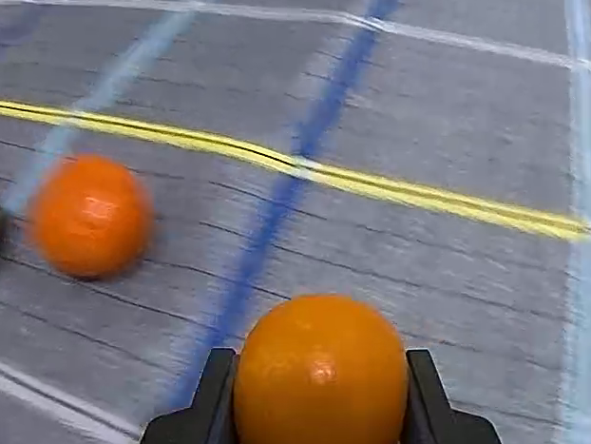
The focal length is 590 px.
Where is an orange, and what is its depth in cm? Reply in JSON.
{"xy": [318, 395], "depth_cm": 9.5}
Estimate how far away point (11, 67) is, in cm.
27.4
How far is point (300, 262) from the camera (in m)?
0.179
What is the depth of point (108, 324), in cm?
16.6
